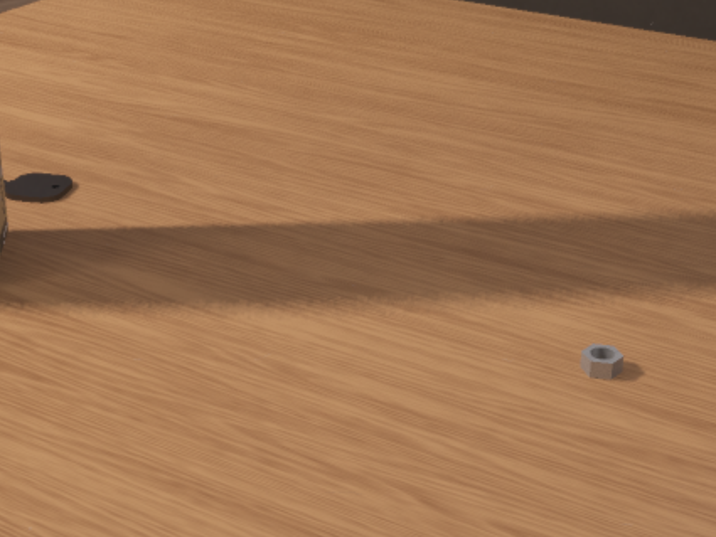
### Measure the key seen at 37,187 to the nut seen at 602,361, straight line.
around 282 millimeters

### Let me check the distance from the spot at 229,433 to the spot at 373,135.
around 280 millimeters

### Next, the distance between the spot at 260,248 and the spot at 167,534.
around 195 millimeters

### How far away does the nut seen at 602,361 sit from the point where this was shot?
around 481 millimeters

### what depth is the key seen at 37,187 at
around 626 millimeters

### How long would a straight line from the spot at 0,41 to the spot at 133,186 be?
around 255 millimeters

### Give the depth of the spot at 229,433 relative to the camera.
around 450 millimeters

